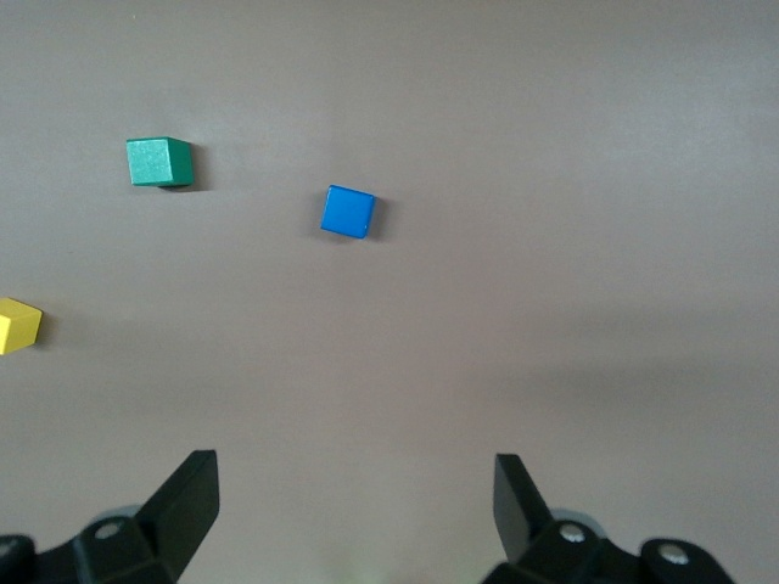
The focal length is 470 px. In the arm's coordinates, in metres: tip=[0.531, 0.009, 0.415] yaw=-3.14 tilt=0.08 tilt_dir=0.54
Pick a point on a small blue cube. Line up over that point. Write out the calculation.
Small blue cube: pixel (347, 213)
Spot straight below the gripper: (403, 289)
Error right in the picture ≈ -0.058 m
Error up in the picture ≈ 0.092 m
Picture right, in the arm's axes = (cos(yaw), sin(yaw)) = (cos(-3.14), sin(-3.14)) = (-1.000, -0.002)
Picture up, in the arm's axes = (-sin(yaw), cos(yaw)) = (0.002, -1.000)
Move = error right · picture right + error up · picture up = -0.058 · (-1.000, -0.002) + 0.092 · (0.002, -1.000) = (0.058, -0.092) m
Goal = tip + move = (0.531, 0.009) + (0.058, -0.092) = (0.589, -0.083) m
Distance to move = √(0.058² + (-0.092)²) = 0.109 m
Already lined up (within 0.02 m)? 0.109 ≥ 0.02, so no
